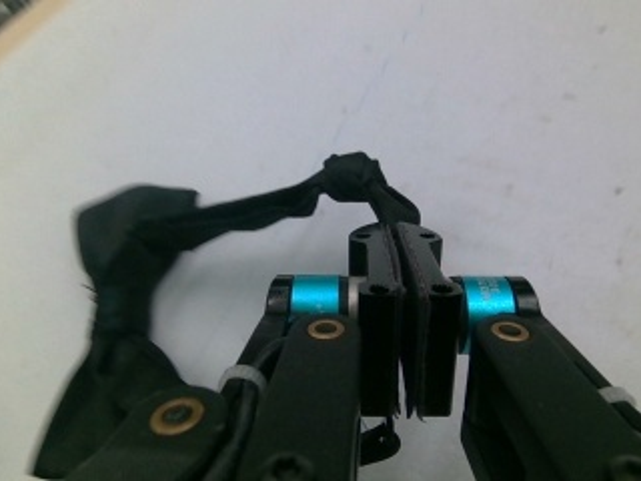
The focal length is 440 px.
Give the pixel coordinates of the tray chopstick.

No tray chopstick in this image.

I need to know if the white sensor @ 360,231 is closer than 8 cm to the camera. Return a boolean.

No white sensor in view.

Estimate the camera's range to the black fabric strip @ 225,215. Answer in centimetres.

14.4 cm.

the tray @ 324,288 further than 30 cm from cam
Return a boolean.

Not in this picture.

